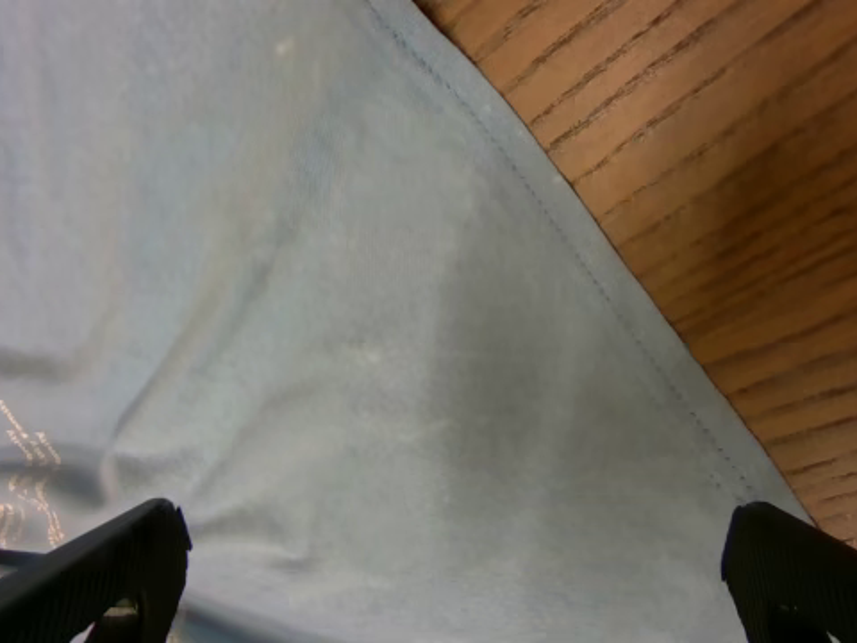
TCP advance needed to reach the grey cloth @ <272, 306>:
11 cm.
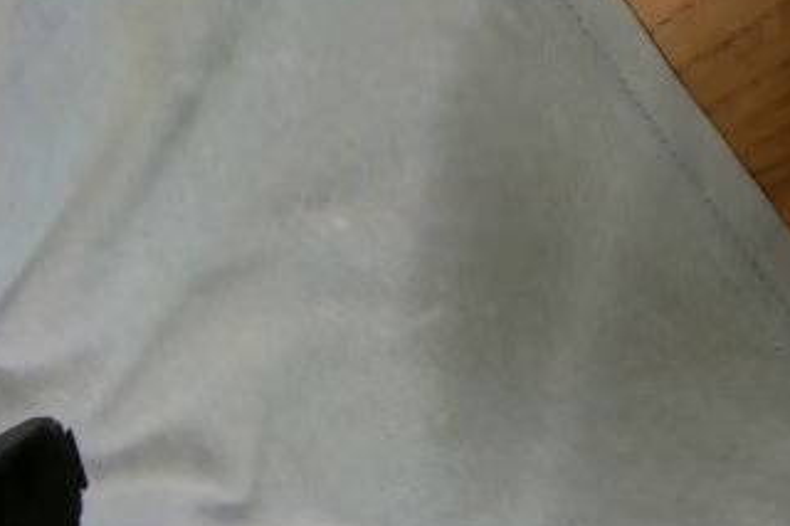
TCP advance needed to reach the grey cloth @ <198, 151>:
11 cm.
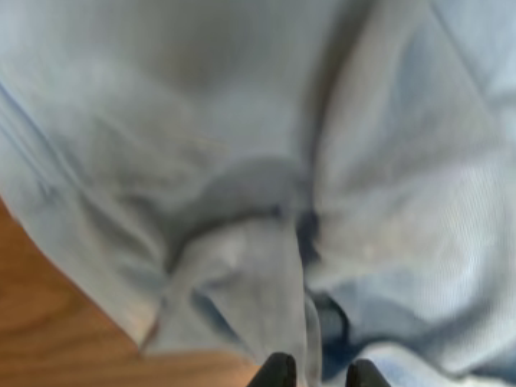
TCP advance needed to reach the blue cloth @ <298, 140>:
7 cm.
